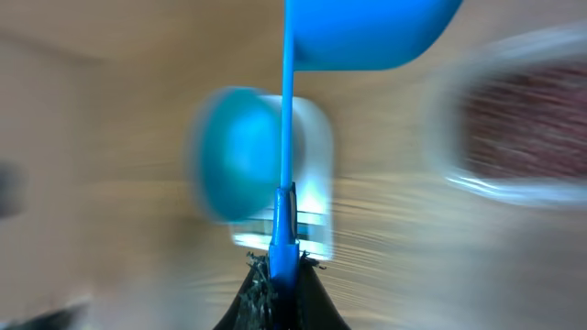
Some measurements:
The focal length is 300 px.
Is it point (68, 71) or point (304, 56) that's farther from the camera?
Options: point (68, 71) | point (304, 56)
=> point (68, 71)
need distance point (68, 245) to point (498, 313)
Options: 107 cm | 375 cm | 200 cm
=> 107 cm
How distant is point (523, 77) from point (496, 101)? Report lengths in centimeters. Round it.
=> 3 cm
